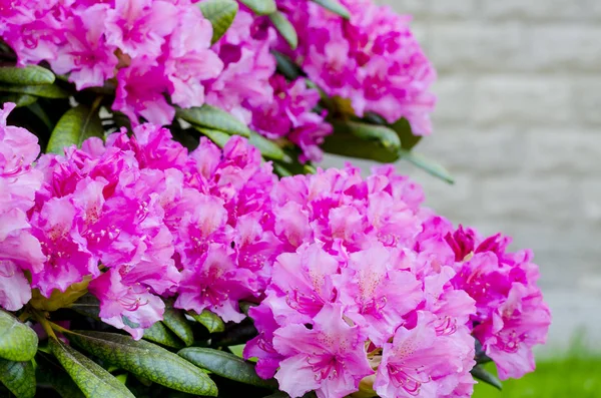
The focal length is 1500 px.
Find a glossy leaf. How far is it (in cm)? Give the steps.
Pixel: (146, 361)
Opposite edges: (70, 333), (216, 389)
Apparent span = √((216 − 70)² + (389 − 333)²) = 156 px
Actual span ≈ 10.7 cm
Depth = focal length × actual span ÷ apparent span = 1500 × 10.7 ÷ 156 = 102.9 cm
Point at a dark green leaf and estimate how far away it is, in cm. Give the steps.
Pixel: (225, 365)
Opposite edges: (181, 350), (276, 385)
Apparent span = √((276 − 181)² + (385 − 350)²) = 101 px
Actual span ≈ 7.2 cm
Depth = focal length × actual span ÷ apparent span = 1500 × 7.2 ÷ 101 = 106.9 cm
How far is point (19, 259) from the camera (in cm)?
98.5
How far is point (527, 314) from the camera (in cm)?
117.1
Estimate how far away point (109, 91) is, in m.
1.210
